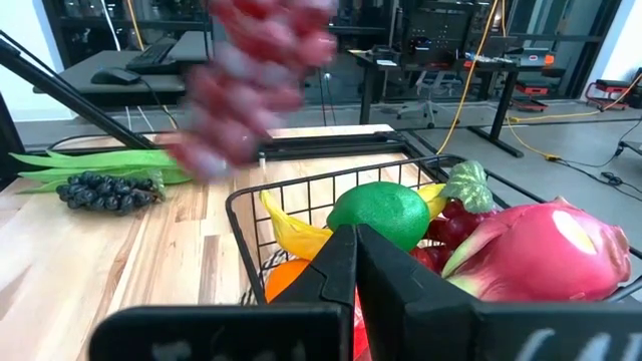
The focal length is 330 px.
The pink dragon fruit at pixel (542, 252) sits 218 millimetres from the camera.
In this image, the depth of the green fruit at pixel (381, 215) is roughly 245 millimetres.
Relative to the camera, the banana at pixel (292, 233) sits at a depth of 301 millimetres.
